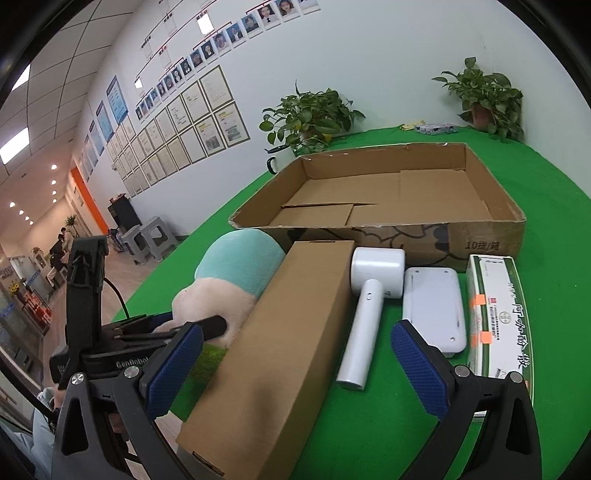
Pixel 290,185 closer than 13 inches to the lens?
no
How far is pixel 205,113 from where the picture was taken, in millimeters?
Pixel 205,113 sits about 1534 millimeters away.
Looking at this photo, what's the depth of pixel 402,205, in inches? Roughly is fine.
16 inches.
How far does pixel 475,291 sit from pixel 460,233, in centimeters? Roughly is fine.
Around 8 centimeters, point to point.
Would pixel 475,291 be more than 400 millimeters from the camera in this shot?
no
